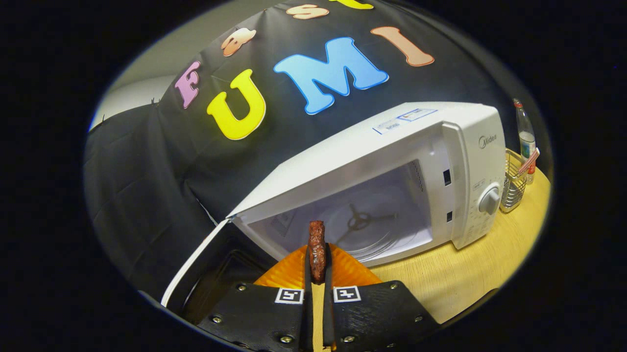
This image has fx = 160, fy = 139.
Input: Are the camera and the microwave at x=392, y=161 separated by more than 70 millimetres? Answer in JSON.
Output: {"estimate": true}
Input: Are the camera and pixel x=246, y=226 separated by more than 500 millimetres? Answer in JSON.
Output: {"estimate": false}
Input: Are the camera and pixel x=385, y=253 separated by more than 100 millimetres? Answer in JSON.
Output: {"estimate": true}
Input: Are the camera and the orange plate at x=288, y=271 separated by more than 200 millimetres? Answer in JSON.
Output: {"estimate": false}
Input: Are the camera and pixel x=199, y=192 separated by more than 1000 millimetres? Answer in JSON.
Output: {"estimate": false}
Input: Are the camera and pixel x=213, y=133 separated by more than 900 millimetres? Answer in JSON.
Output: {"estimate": false}
